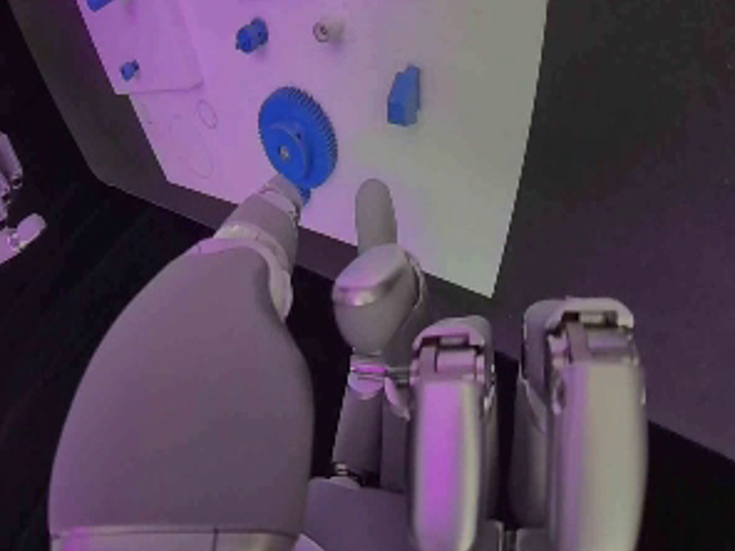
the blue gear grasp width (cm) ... 5.9
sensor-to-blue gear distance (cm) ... 21.0
